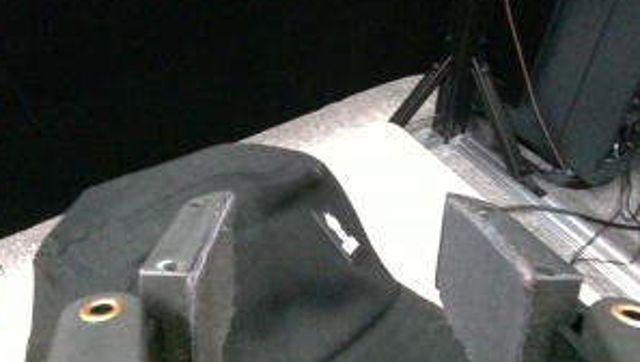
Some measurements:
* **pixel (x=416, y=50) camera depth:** 144.4 cm
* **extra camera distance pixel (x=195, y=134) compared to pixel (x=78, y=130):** 17.0 cm
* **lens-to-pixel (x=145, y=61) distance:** 103.5 cm
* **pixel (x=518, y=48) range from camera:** 136.4 cm
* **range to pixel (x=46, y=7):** 87.5 cm
